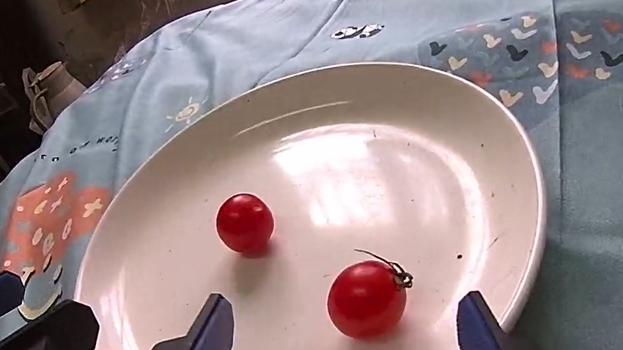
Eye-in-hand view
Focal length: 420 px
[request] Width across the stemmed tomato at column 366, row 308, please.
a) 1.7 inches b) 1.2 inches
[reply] b
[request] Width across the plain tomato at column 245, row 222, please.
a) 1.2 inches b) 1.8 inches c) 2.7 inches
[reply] a
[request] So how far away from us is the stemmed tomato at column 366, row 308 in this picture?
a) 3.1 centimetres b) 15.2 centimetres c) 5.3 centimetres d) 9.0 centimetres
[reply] b
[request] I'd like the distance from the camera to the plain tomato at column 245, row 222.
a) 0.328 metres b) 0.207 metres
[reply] b
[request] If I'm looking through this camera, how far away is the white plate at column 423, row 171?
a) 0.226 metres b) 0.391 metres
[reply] a
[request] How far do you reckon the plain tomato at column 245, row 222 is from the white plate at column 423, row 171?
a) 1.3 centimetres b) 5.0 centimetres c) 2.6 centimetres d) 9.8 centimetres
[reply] d
